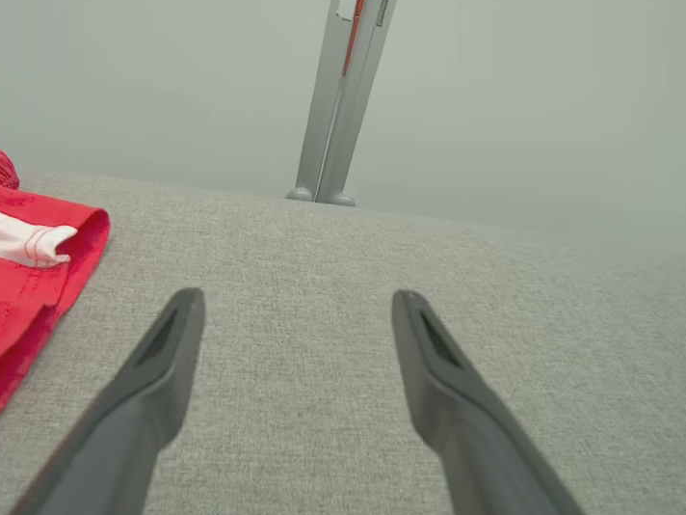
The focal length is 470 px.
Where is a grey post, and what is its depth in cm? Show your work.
Pixel: (355, 78)
Opposite edges: (318, 66), (374, 78)
Size in the image = √((374 − 318)² + (78 − 66)²) = 57 px
Real size ≈ 7.5 cm
Distance from the camera = focal length × real size ÷ size in the image = 470 × 7.5 ÷ 57 = 61.8 cm
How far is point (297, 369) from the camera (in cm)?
21.3
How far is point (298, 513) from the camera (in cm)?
16.2
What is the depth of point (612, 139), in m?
0.671
